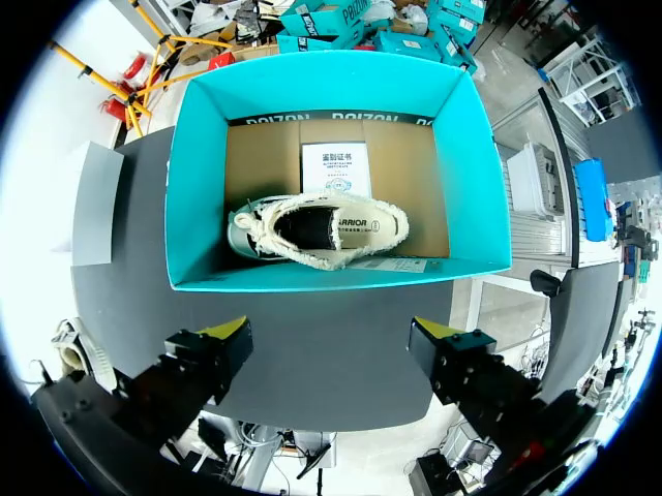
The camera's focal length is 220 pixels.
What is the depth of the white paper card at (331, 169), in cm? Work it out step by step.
Actual size ~ 11.2 cm
Endpoints: (301, 169), (368, 169)
Apparent size = 368 - 301 = 67 px
Distance from the camera = focal length * actual size / apparent size = 220 * 11.2 / 67 = 36.8 cm
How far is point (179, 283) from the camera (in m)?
0.203
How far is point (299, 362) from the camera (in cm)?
35.2
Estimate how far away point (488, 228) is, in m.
0.235
